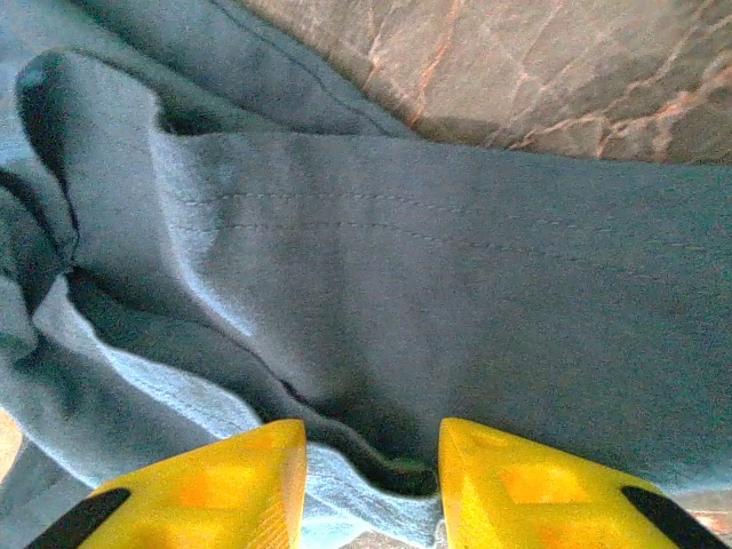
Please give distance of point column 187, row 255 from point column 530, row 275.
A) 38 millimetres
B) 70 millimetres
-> B
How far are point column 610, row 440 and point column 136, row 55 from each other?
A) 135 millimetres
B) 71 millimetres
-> A
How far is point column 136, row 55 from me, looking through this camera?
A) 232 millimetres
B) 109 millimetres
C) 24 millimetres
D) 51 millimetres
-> B
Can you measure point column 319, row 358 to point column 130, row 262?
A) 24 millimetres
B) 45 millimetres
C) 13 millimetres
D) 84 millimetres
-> D
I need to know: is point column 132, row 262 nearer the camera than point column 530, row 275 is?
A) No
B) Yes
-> A
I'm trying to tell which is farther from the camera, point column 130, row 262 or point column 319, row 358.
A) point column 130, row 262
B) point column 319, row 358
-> A
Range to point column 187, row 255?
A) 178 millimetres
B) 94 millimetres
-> B
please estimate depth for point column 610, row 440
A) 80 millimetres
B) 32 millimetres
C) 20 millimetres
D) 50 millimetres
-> A
